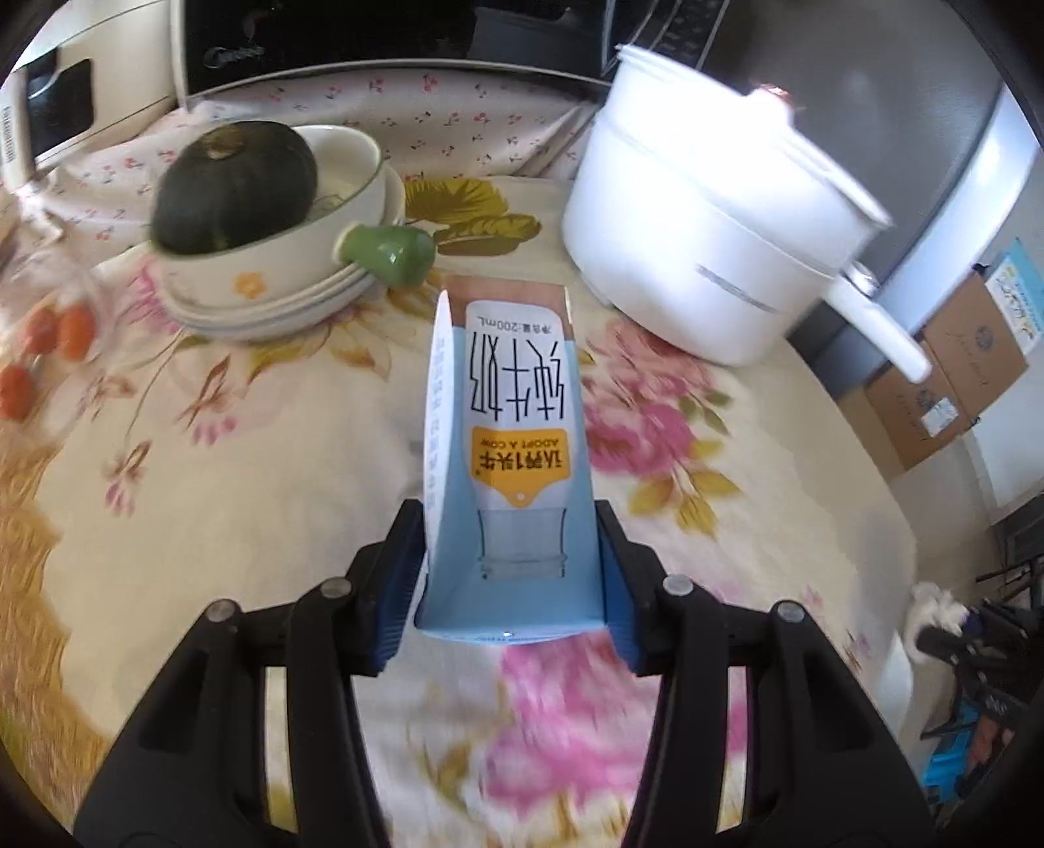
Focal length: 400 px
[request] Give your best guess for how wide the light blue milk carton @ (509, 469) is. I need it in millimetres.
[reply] 44 mm
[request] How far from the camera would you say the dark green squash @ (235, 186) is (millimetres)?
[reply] 136 mm
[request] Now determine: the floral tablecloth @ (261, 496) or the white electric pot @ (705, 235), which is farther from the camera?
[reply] the white electric pot
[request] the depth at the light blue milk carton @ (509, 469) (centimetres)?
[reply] 10.3 cm
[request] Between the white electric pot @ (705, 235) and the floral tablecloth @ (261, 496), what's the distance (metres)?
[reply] 0.262 m
